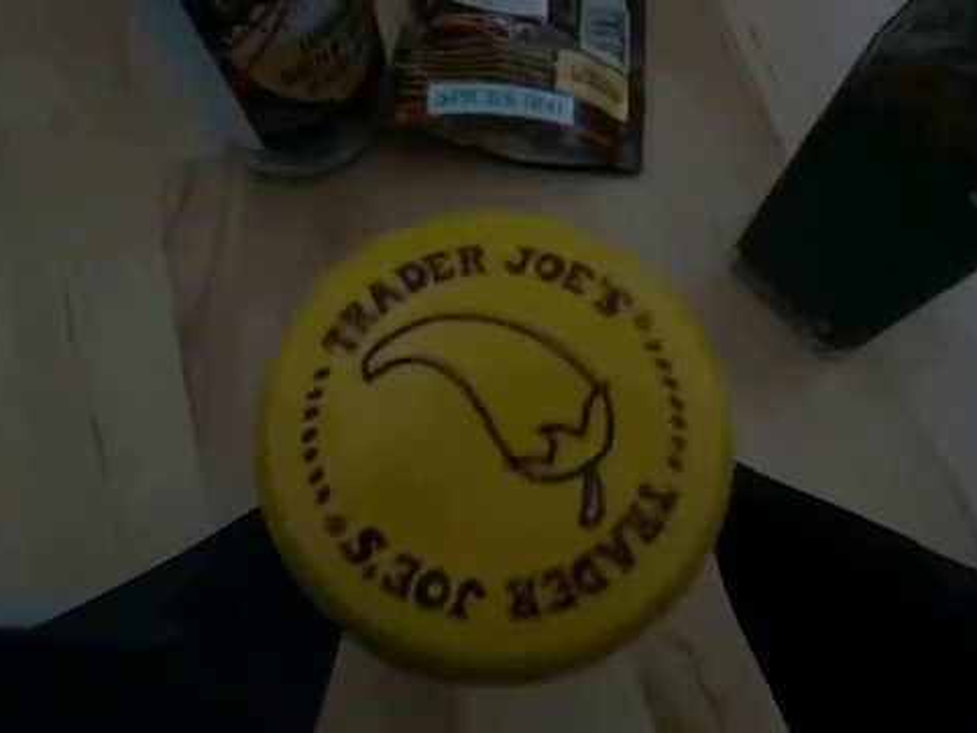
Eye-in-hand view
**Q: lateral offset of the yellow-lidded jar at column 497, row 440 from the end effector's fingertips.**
9 millimetres to the left

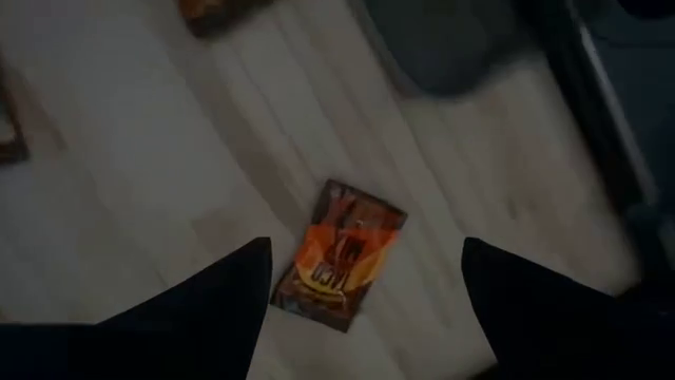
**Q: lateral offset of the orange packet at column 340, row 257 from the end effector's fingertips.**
11 millimetres to the left

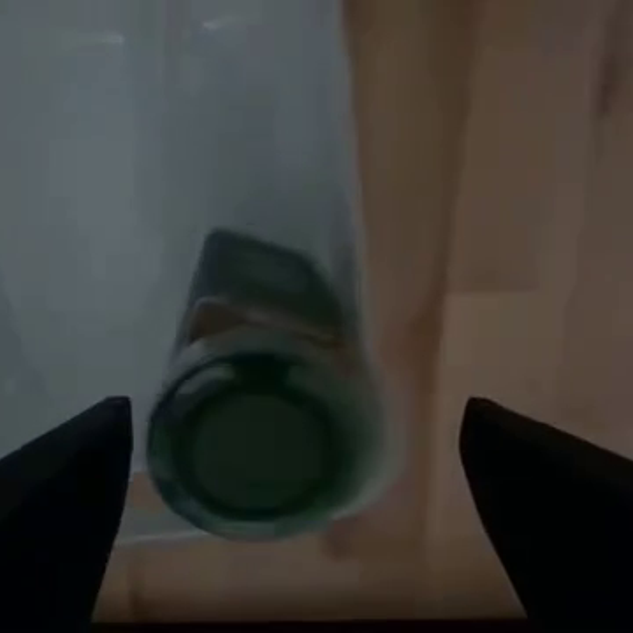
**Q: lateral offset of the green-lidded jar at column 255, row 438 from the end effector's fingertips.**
9 millimetres to the left

